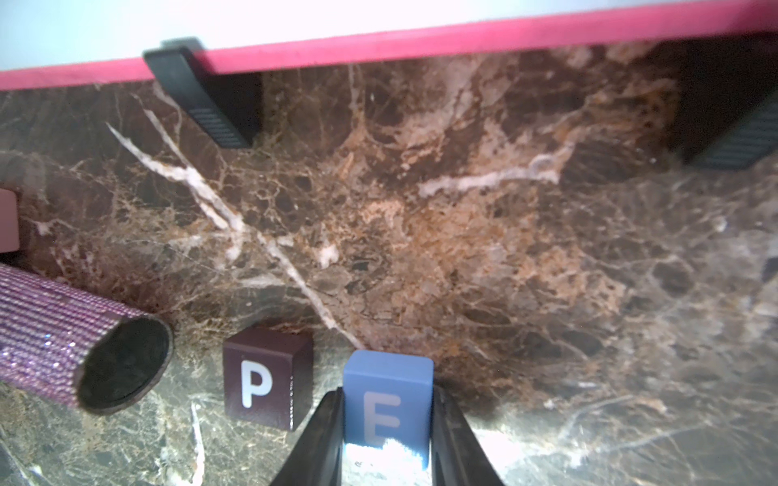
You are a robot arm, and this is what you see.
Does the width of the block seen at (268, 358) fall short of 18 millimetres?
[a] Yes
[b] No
b
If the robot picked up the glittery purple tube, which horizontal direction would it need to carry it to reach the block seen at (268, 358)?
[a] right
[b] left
a
